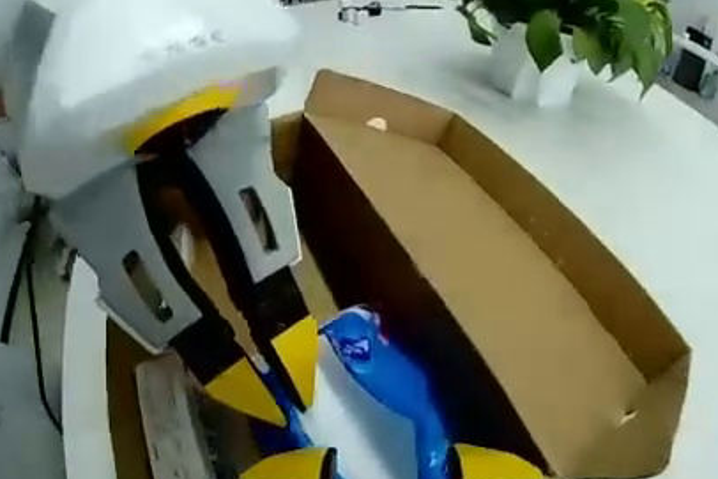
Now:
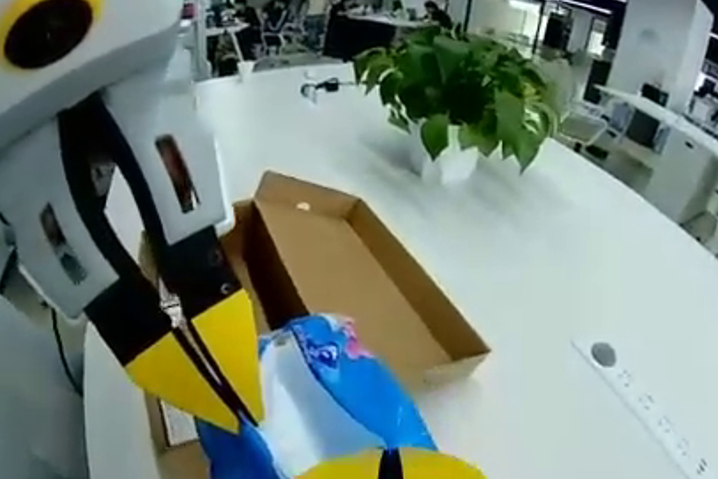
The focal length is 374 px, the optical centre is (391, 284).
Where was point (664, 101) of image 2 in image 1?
[708, 45]
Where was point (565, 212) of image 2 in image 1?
[678, 151]
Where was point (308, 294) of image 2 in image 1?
[431, 265]
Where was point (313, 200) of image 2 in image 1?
[391, 115]
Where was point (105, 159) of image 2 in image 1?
moved
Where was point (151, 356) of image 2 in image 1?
moved
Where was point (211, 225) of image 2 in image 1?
moved
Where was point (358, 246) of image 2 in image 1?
[464, 181]
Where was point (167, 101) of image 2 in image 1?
moved
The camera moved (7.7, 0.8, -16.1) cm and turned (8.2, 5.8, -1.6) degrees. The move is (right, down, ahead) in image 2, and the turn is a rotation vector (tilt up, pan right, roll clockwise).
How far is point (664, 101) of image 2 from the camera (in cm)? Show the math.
Match in image 1: (708, 45)
Lens distortion: too large to triangulate
Estimated depth ≈ 348.0 cm
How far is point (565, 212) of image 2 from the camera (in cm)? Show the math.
Match in image 1: (678, 151)
Lens distortion: too large to triangulate
Estimated depth ≈ 67.1 cm
